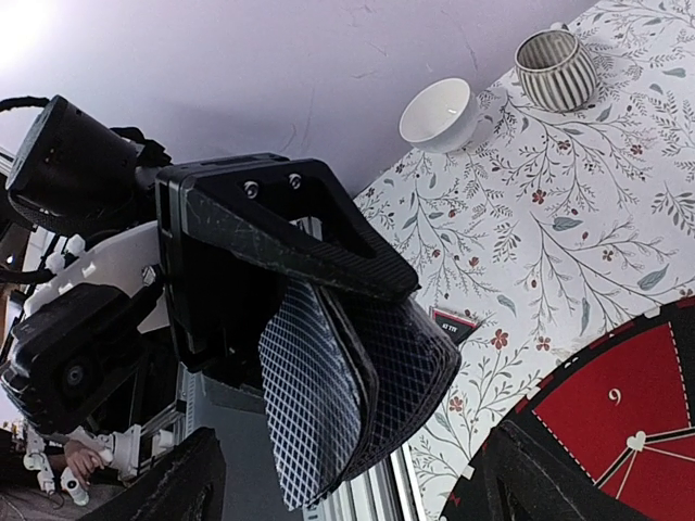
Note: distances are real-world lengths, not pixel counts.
As the crow flies, the spot at pixel 393,389 to the spot at pixel 577,365 is 25.3 cm.
Seen from the camera, the spot at pixel 636,62 lies at a depth of 32.3 cm.
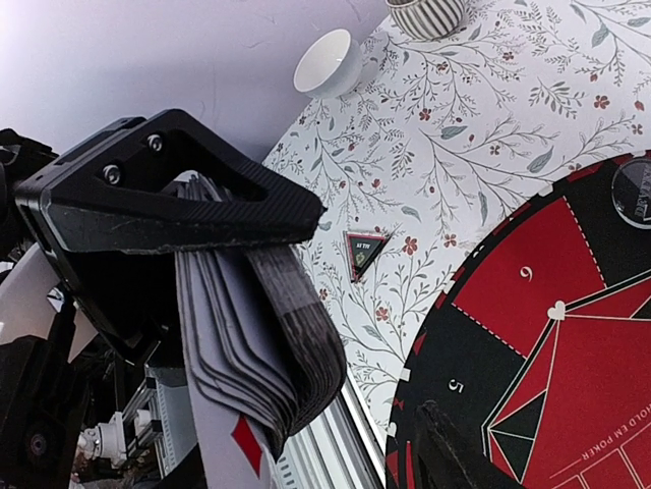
As the crow flies, the spot at pixel 214,345 to the spot at pixel 475,26 is 47.5 cm.
Seen from the camera, the spot at pixel 142,176 lies at a depth of 10.2 cm.
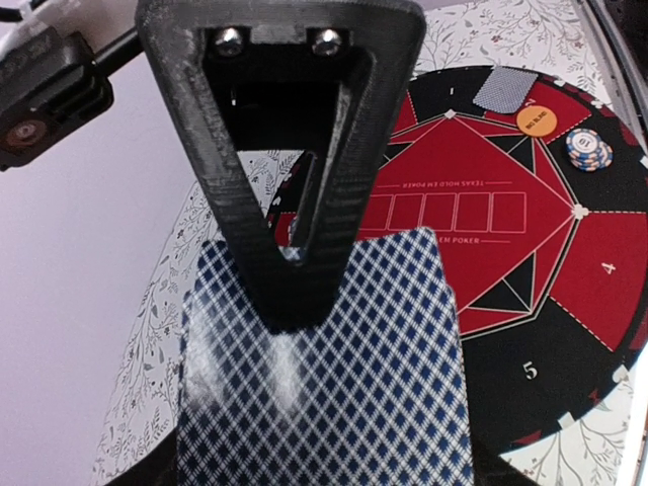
As the crow flies, the spot at pixel 543,91 to the spot at pixel 117,317 is 73.9 cm.
Seen from the camera, the spot at pixel 360,130 lies at a depth of 7.4 cm.
